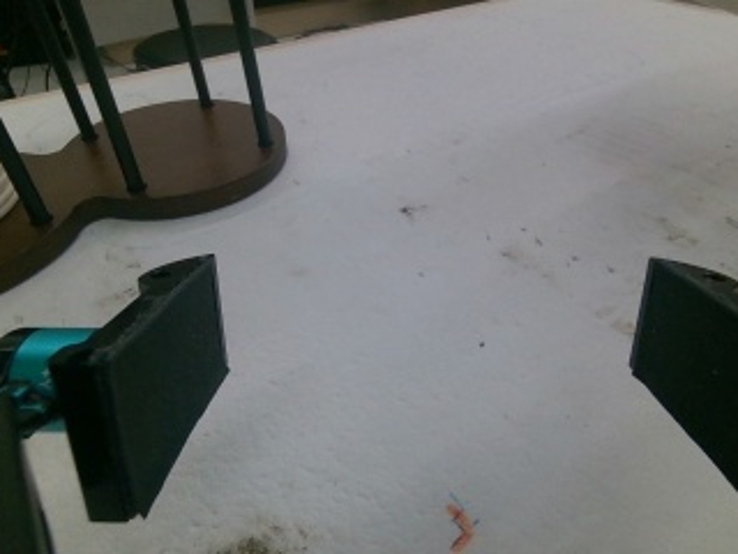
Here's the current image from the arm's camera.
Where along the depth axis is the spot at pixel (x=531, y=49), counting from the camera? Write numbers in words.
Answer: Forty centimetres
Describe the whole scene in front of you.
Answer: Two dark gripper fingers are held apart over a white surface marked with smudges and specks. At the upper left is a dark brown wooden base with several thin dark posts rising from it. A small orange-red mark lies near the bottom of the view.
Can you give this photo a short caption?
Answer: Open gripper over a stained white surface
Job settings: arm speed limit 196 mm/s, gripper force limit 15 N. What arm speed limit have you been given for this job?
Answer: 196 mm/s
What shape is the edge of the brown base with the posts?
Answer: It has a smooth, curvy outline with a rounded end.
